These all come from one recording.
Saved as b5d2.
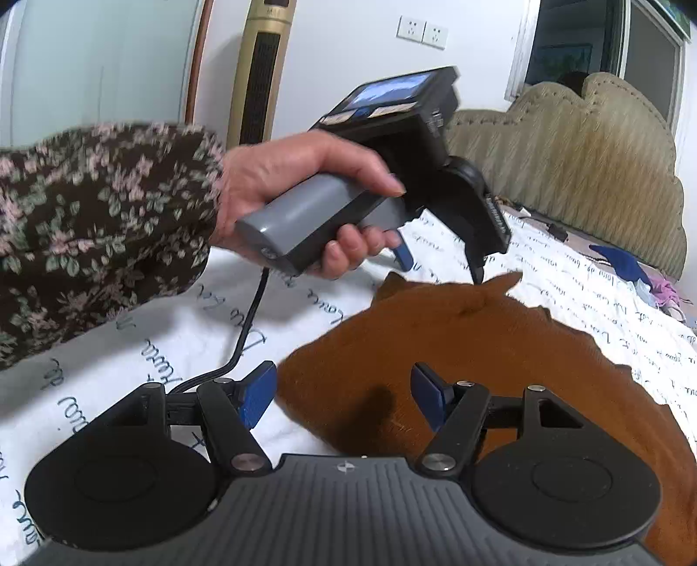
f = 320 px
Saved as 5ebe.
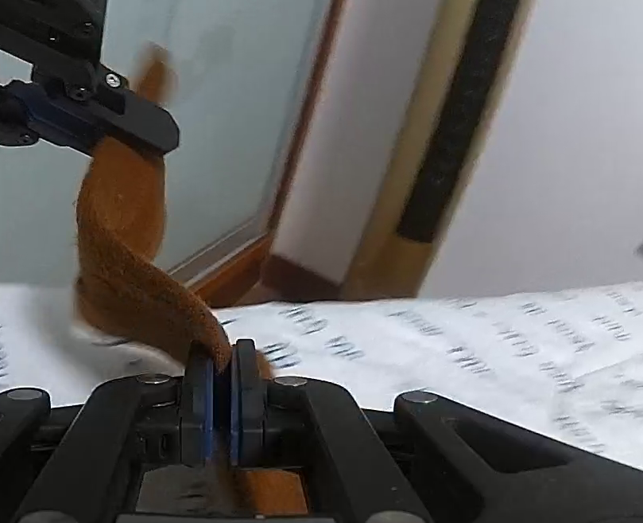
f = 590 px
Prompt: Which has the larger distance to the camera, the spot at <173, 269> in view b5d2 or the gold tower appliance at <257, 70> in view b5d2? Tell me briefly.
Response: The gold tower appliance at <257, 70> in view b5d2.

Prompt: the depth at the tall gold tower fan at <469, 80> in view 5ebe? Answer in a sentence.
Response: That's 80.9 cm.

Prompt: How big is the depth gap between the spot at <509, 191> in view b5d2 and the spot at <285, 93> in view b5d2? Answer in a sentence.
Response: The spot at <509, 191> in view b5d2 sits 15.0 cm further back.

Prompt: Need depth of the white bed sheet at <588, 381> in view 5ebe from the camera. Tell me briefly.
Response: Roughly 39.7 cm.

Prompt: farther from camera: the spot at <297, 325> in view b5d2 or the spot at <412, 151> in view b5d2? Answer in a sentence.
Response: The spot at <297, 325> in view b5d2 is further.

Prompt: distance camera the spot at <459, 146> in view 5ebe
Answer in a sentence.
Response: Its depth is about 86.1 cm.

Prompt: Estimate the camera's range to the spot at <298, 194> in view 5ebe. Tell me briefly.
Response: Looks like 125.0 cm.

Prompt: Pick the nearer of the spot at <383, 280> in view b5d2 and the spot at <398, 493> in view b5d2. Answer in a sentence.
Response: It's the spot at <398, 493> in view b5d2.

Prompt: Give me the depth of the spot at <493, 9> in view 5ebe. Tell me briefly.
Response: Somewhere near 75.8 cm.

